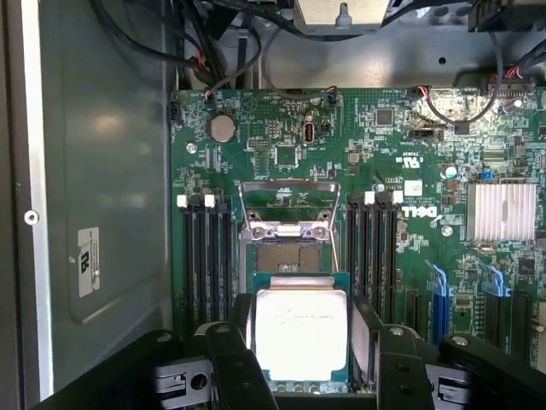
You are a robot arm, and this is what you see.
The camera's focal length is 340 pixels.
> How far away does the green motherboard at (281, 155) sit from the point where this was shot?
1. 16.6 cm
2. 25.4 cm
2. 25.4 cm
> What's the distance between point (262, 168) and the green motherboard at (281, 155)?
1.8 cm
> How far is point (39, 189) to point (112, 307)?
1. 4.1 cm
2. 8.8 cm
2. 8.8 cm
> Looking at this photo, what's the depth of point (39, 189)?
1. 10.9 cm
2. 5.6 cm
1. 10.9 cm
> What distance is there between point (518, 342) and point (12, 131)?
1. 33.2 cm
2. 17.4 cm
1. 33.2 cm
